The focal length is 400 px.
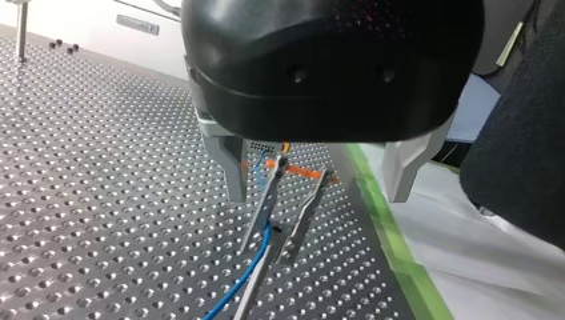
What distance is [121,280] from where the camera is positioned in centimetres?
31.7

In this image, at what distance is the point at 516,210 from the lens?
0.781 m

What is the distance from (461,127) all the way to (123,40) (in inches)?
35.41

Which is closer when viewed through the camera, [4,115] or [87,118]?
[4,115]

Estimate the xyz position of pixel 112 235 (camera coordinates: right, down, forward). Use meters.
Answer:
(-0.155, 0.056, 0.361)

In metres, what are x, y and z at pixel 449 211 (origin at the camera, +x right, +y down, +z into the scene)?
(0.295, 0.070, 0.736)

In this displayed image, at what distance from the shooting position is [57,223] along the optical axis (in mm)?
347

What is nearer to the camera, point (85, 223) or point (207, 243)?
point (85, 223)

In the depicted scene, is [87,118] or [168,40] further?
[168,40]

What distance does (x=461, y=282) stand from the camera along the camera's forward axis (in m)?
0.498

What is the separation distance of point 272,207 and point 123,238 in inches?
7.87

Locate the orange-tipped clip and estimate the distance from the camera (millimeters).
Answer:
(269,199), 213 millimeters

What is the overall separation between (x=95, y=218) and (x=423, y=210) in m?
0.500

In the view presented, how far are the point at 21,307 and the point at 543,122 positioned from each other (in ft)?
2.735

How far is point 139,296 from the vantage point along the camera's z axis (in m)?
0.310

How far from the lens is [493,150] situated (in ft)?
2.709

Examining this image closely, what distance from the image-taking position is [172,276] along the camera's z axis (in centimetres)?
33.9

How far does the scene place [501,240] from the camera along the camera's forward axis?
0.701 metres
